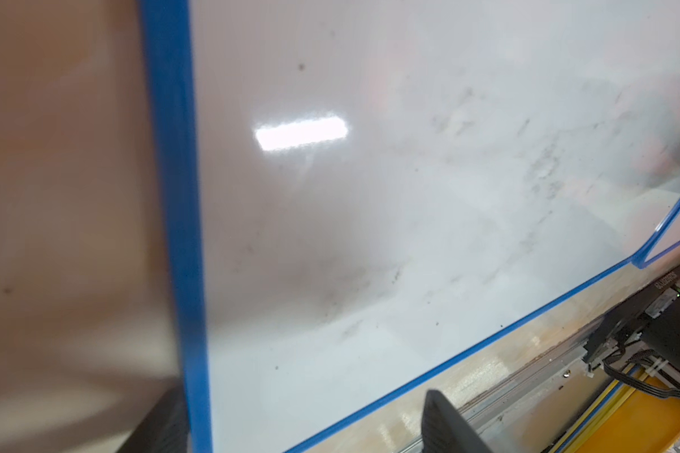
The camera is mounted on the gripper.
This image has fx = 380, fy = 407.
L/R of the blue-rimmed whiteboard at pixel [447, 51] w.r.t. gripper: Right
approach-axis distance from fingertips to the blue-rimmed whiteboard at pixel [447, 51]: 0.6 in
